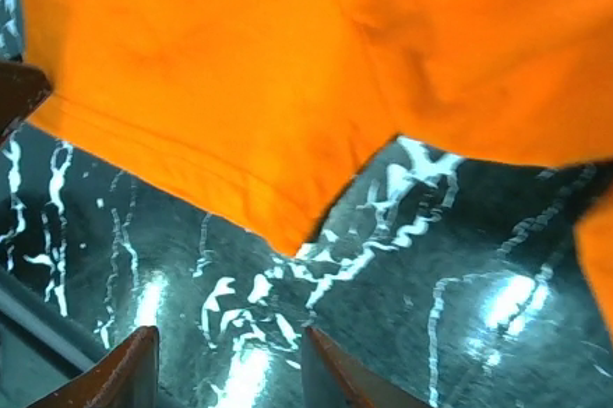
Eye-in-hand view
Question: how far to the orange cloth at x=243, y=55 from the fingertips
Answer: 10.6 centimetres

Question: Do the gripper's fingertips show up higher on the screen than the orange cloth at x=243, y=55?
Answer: no

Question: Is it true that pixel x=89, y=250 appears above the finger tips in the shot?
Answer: yes

